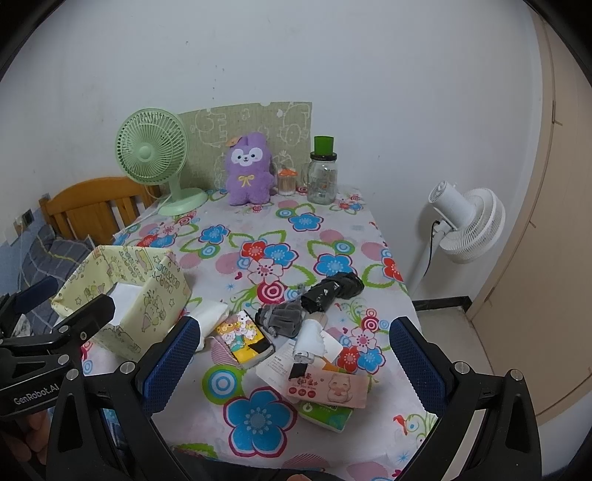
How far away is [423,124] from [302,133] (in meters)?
0.41

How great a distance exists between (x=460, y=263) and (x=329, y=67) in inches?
29.00

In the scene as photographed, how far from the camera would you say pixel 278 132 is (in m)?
0.63

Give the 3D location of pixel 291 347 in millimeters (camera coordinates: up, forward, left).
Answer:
(-124, 282, 4)

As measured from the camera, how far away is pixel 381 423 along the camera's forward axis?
0.646ft

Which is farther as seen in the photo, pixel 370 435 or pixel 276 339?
pixel 276 339

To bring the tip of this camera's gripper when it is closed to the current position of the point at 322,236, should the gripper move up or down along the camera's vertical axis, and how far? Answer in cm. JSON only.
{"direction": "up", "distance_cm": 7.3}

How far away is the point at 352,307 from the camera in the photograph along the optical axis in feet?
1.13

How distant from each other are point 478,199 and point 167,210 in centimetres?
100.1

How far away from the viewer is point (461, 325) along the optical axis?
1057 millimetres

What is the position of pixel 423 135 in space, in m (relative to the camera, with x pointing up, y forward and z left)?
(0.398, 0.605, -0.435)

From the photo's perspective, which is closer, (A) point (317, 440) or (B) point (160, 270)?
(A) point (317, 440)

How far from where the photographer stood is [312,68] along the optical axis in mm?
503

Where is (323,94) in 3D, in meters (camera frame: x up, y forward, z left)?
(0.474, 0.555, -0.088)

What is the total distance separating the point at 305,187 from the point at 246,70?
0.43 m

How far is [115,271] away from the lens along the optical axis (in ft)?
1.12

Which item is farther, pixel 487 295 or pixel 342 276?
pixel 487 295

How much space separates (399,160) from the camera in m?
0.67

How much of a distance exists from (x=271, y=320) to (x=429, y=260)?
675 mm

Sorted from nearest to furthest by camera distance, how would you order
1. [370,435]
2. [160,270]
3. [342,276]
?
[370,435], [160,270], [342,276]

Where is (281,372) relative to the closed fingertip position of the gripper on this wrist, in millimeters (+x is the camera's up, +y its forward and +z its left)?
(-107, 120, 17)

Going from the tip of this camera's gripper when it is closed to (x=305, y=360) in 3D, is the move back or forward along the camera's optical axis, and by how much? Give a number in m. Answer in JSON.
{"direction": "forward", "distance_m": 0.128}

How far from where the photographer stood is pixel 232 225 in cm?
54.5

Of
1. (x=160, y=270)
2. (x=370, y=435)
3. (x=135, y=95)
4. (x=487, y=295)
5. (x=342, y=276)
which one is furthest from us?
(x=487, y=295)

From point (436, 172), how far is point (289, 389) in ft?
2.72

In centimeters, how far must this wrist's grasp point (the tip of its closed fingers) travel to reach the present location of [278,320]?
16.5

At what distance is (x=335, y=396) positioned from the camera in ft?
0.68
